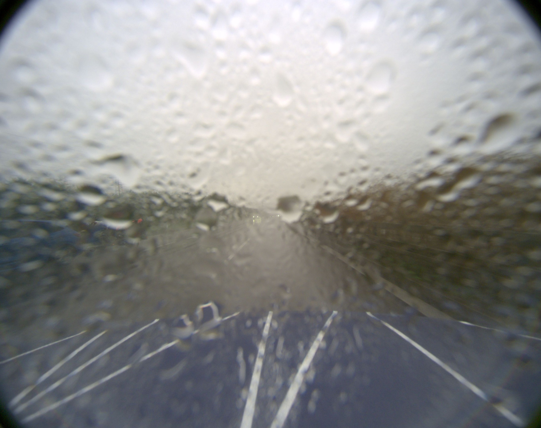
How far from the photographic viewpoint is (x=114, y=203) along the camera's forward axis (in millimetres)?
24323

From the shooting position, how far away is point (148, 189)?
3068cm

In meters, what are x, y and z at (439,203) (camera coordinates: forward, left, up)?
(4.20, -3.71, 0.28)

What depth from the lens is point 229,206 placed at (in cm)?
7978

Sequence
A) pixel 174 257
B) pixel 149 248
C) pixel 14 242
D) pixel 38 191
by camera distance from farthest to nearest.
pixel 38 191
pixel 149 248
pixel 174 257
pixel 14 242

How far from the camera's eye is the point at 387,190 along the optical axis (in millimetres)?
6535

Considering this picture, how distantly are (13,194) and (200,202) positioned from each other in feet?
119

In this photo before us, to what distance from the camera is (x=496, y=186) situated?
3291 mm

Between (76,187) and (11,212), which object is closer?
(11,212)

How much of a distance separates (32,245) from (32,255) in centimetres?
29

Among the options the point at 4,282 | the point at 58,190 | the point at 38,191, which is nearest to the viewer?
the point at 4,282

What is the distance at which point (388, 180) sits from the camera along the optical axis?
5986 millimetres

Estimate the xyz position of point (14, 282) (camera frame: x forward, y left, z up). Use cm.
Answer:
(498, 673, -173)

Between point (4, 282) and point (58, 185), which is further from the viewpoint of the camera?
point (58, 185)

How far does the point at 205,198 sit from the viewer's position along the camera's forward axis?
176 ft

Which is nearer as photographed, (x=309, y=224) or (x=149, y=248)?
(x=149, y=248)

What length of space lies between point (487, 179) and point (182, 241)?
1351cm

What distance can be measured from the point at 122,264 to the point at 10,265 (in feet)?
7.91

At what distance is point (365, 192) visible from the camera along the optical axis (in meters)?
7.94

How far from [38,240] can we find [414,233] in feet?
33.8

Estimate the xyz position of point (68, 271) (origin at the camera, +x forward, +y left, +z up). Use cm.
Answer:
(612, 652, -177)

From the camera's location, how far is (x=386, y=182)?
7.02 m

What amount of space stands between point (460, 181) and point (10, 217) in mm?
24004
